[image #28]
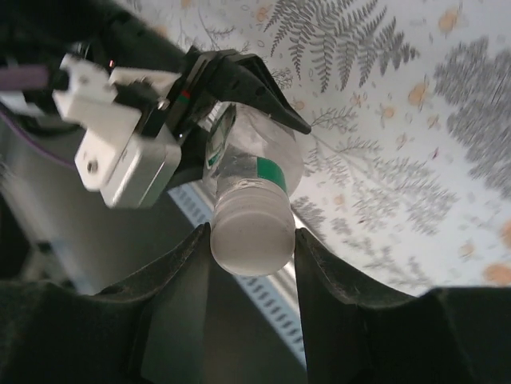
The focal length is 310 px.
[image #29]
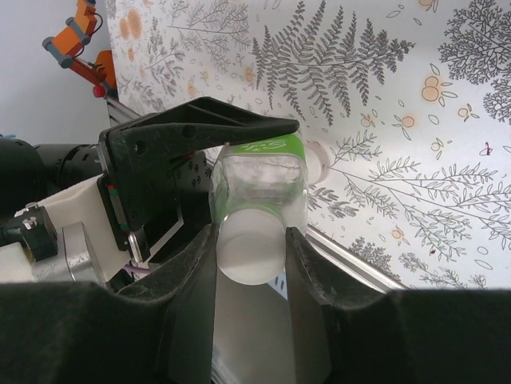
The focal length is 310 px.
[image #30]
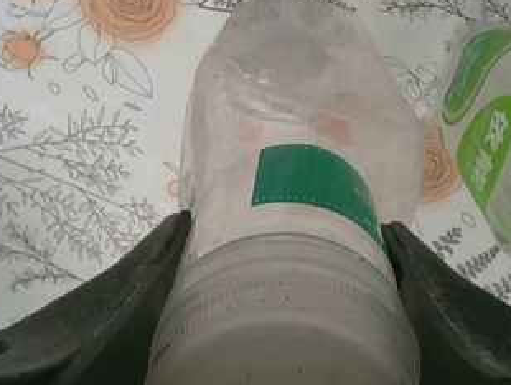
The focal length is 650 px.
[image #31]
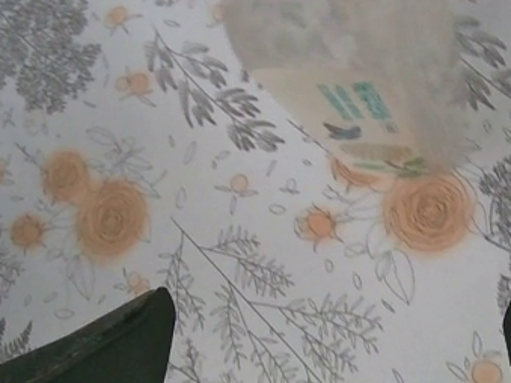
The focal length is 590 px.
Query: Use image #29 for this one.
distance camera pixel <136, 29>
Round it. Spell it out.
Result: Forty-seven centimetres
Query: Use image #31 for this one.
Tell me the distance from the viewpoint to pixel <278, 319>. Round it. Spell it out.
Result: Twenty-eight centimetres
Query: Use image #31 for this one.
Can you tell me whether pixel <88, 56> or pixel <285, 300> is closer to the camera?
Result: Pixel <285, 300>
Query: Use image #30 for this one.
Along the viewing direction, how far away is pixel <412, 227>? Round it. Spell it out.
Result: Thirty centimetres
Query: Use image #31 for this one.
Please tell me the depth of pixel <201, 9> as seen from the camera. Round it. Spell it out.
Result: Thirty-five centimetres
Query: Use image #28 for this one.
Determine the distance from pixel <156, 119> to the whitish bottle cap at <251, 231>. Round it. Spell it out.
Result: Six centimetres
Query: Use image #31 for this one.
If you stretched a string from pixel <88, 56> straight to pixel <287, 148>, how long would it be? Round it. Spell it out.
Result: Fourteen centimetres
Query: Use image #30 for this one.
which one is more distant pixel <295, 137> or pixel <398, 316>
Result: Pixel <295, 137>
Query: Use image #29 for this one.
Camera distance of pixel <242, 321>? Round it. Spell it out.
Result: Fifty-three centimetres
